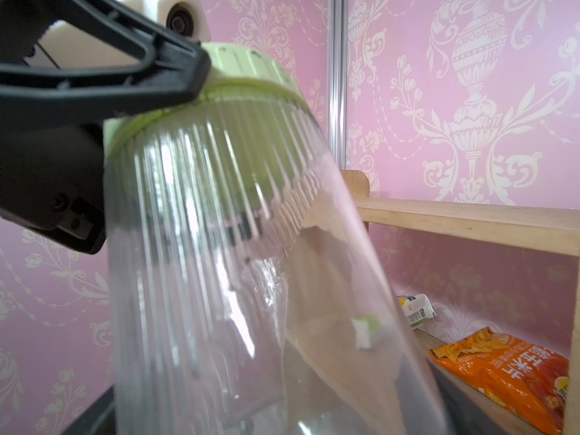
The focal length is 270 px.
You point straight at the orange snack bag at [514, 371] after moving 26.5 centimetres to the right and 19.6 centimetres down.
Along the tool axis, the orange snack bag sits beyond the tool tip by 14.2 centimetres.
